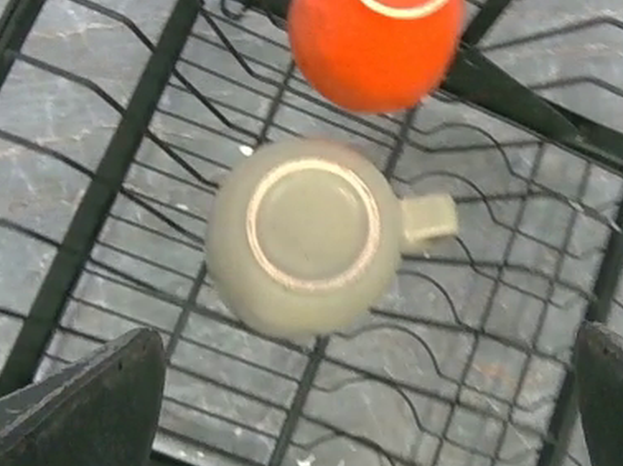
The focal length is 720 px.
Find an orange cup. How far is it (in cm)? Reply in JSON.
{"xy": [376, 7], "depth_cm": 22.4}
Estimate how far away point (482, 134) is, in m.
0.48
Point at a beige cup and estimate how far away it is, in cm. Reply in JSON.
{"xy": [305, 236], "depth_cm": 21.5}
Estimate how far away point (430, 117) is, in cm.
47.1
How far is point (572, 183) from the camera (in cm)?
48.3
